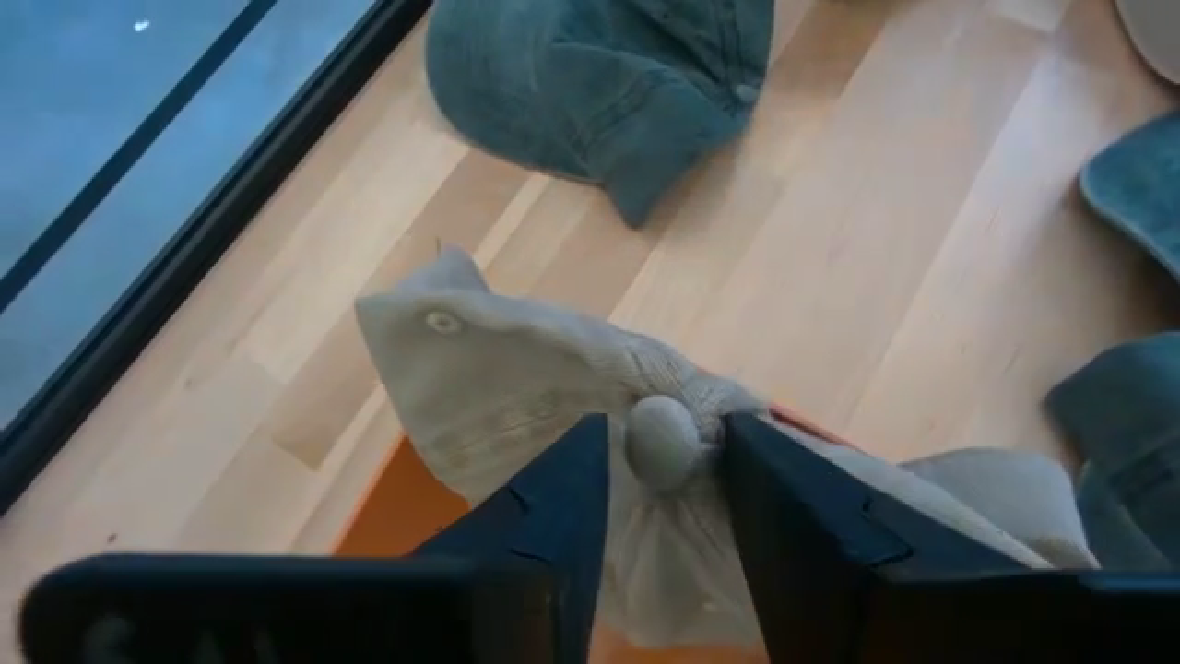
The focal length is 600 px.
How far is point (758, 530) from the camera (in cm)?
8.7
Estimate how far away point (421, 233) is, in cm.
37.5
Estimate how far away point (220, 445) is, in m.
0.34
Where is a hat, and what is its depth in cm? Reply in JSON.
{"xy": [600, 89], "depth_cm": 33.0}
